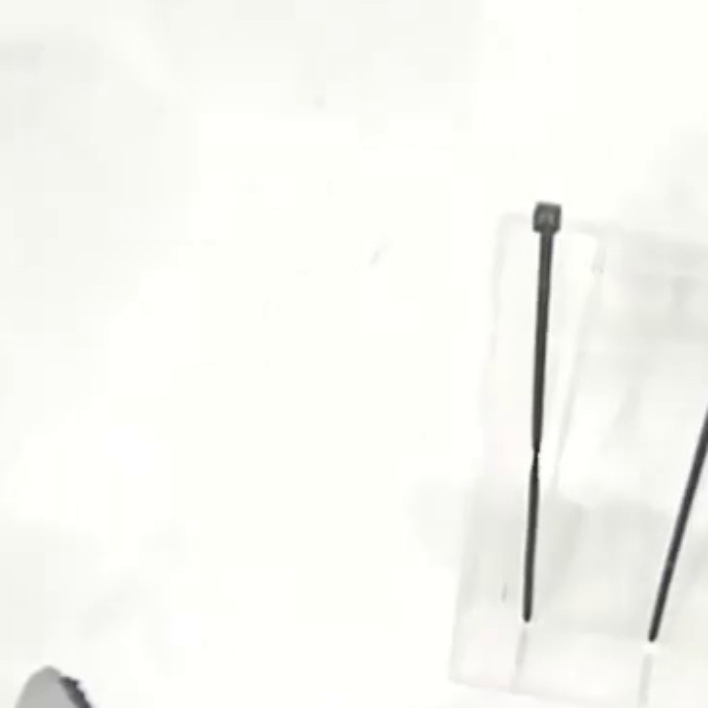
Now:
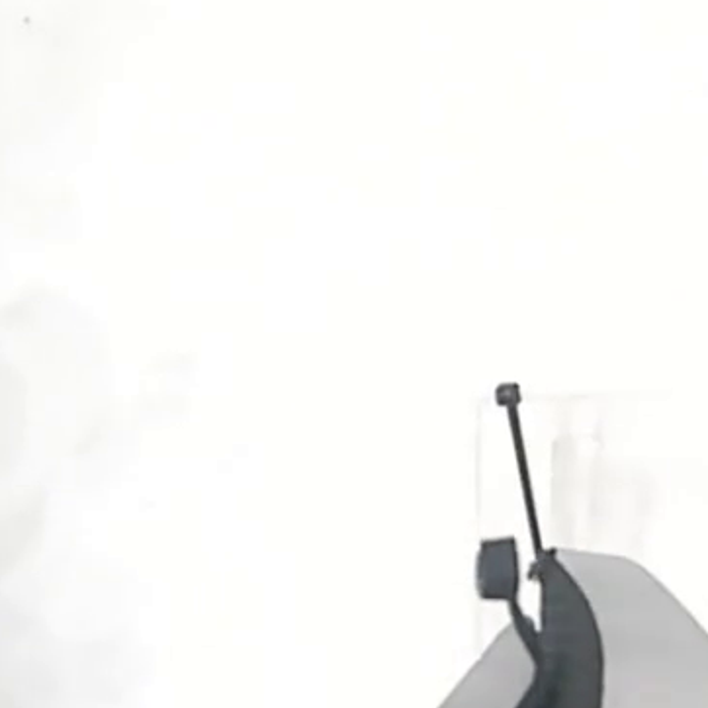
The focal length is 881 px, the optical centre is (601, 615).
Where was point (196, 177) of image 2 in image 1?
out of view
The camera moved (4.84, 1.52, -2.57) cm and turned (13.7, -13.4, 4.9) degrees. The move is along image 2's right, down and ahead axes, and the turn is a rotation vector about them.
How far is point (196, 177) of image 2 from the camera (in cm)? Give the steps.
Same point in image 1: out of view, so can't triangulate
Estimated depth ≈ 27.1 cm
